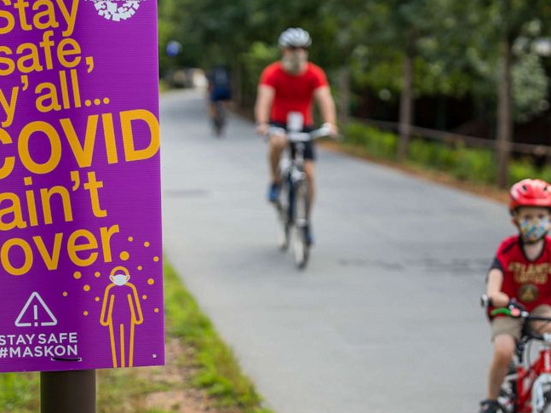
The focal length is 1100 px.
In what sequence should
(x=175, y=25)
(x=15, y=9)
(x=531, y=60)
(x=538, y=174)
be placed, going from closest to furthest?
(x=15, y=9), (x=538, y=174), (x=531, y=60), (x=175, y=25)

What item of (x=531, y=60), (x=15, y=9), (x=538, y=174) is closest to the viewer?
(x=15, y=9)

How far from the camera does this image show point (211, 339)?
265 inches

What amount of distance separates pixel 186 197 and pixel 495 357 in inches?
392

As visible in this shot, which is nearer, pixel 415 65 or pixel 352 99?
pixel 415 65

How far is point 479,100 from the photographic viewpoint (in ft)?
84.2

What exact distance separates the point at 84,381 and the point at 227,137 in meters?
24.2

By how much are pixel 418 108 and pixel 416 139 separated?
25.6ft

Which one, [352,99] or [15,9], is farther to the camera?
[352,99]

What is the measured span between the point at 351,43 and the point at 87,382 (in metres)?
20.2

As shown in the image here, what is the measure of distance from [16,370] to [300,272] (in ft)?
19.9

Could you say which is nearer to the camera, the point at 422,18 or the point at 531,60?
the point at 422,18

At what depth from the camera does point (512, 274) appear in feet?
15.9

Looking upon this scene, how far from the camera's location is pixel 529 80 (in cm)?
2330

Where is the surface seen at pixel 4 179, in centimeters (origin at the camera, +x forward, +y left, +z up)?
(317, 78, 8)

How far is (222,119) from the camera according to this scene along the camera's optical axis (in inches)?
1075

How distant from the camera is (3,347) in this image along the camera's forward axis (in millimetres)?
3250

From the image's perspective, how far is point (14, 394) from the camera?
5534mm

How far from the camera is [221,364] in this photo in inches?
243

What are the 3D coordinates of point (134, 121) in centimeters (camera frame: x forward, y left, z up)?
(323, 41, 25)

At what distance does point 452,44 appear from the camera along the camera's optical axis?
56.7 feet

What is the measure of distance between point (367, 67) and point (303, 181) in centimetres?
1648

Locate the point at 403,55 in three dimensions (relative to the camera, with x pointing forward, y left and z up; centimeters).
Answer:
(2358, -273, 322)
